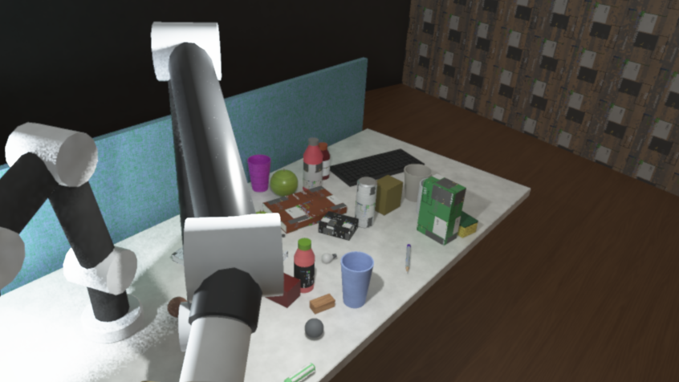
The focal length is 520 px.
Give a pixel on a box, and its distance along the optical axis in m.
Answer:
(338, 225), 1.362 m

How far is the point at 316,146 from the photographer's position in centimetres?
150.1

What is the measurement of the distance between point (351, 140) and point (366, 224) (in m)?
0.58

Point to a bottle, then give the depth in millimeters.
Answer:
(304, 265), 1134 millimeters

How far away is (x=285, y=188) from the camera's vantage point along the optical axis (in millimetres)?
1491

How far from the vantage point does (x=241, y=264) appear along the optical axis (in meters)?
0.48

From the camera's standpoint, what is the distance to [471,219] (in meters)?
1.40

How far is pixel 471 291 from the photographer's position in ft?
7.13

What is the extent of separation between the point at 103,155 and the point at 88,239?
0.38 metres

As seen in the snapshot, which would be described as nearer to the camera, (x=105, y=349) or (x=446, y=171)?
(x=105, y=349)

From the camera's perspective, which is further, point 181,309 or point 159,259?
point 159,259

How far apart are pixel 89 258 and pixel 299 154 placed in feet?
3.11

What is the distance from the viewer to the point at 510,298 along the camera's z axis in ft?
7.05

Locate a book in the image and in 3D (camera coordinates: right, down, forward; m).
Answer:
(304, 208), at (-0.096, 0.048, 1.438)

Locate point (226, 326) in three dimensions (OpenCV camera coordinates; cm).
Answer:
(-9.8, 11.8, 45.2)

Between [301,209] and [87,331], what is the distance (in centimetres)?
60.9

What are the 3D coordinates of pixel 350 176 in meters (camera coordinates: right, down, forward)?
(0.034, -0.047, 1.630)

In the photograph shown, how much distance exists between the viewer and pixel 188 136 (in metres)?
0.61

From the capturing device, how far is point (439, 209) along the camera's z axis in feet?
4.36

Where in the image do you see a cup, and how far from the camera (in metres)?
(355,279), 1.087 metres
